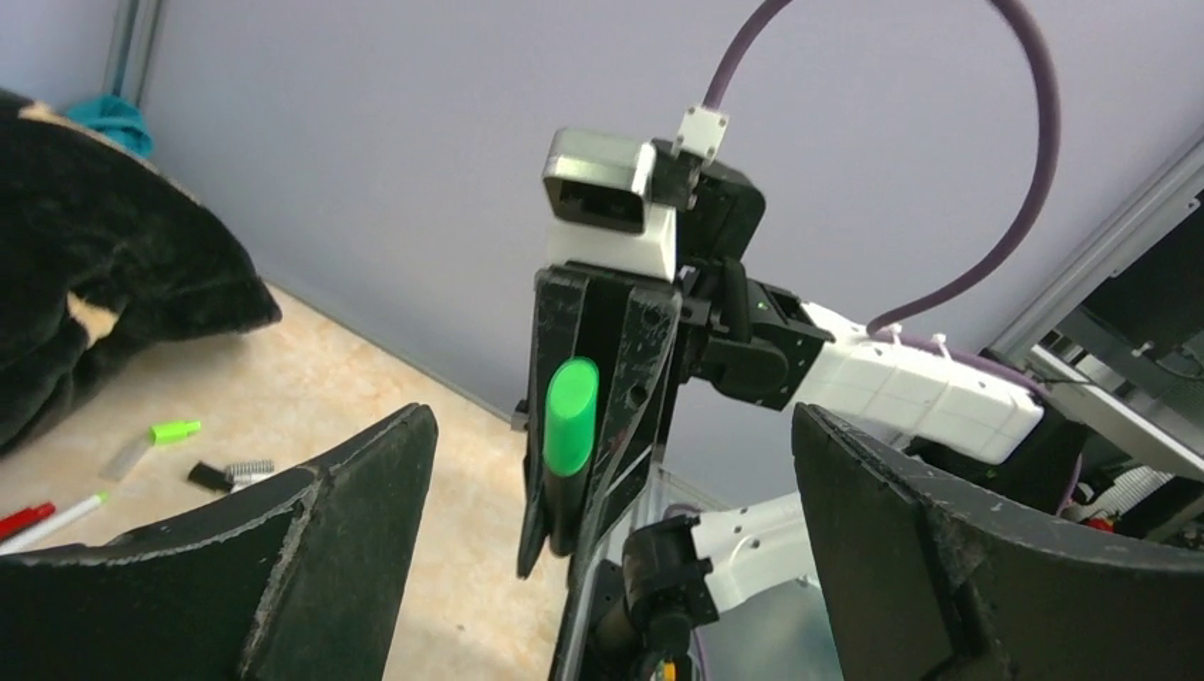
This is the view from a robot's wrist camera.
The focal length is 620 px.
- What distance is the white pen from the camera at? Give it in centimetres.
- roughly 42.0 centimeters
- What distance is the green-tipped marker at x=570, y=403 from the camera at? Give it in centimetres.
- roughly 19.9 centimeters
- In this image, is the green-tipped marker at x=570, y=403 narrower than 4 centimeters? Answer yes or no.
- yes
